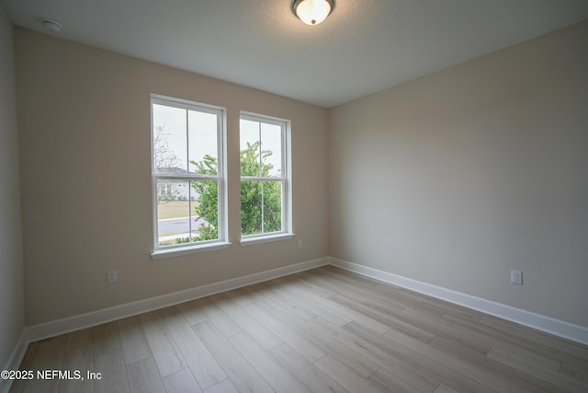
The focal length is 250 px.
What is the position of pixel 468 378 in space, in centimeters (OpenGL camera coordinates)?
(118, -123, -170)

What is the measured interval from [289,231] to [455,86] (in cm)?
283

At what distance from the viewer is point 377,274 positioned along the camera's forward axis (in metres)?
3.62

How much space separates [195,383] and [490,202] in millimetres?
3071

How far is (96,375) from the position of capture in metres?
1.73

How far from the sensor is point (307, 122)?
4.11 m

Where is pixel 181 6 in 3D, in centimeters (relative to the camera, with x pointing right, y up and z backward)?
(-84, 142, -187)

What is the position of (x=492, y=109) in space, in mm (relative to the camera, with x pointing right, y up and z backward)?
(2029, 881, -2555)

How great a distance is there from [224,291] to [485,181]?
127 inches

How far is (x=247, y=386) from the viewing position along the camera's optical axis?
1640 mm

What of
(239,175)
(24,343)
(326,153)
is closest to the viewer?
(24,343)

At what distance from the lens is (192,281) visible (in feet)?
9.68

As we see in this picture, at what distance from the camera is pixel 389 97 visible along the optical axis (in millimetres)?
3453

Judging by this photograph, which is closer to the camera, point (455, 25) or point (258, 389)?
point (258, 389)

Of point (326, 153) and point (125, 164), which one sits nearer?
point (125, 164)

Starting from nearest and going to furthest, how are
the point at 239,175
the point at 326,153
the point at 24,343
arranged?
the point at 24,343
the point at 239,175
the point at 326,153

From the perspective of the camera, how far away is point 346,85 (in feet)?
10.9

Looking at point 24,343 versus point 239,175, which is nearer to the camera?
point 24,343

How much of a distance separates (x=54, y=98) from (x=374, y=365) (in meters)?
3.44

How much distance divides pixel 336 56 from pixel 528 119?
75.6 inches

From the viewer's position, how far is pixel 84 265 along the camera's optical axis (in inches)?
92.1

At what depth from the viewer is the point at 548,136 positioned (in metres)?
2.26

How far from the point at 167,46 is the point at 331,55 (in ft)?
5.25
